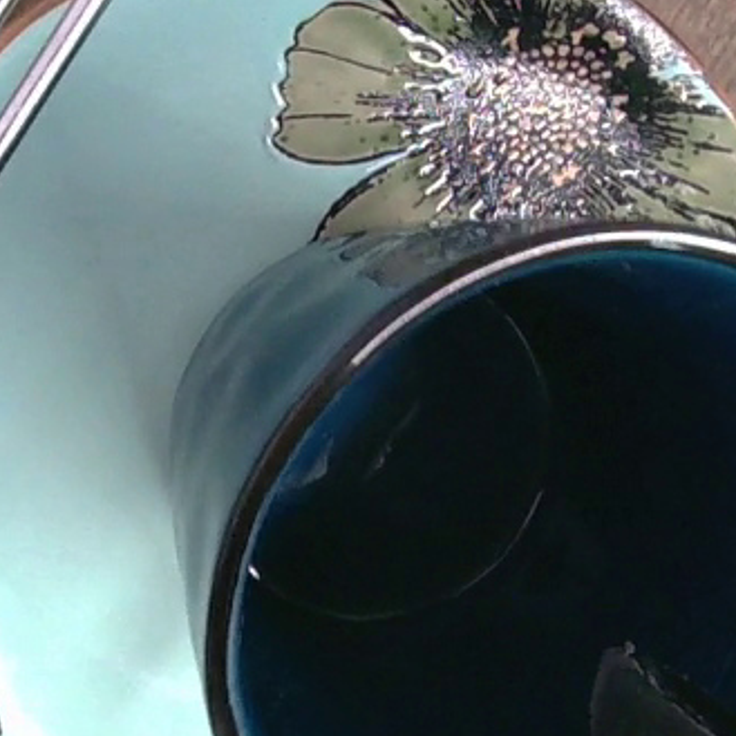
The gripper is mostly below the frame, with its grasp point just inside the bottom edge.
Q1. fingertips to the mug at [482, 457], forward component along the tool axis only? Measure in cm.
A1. About 8.8 centimeters.

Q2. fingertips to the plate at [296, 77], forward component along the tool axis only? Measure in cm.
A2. About 9.3 centimeters.

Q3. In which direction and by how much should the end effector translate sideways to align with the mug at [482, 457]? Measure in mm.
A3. I'd say 39 millimeters to the right.

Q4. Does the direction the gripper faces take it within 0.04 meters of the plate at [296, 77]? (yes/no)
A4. No

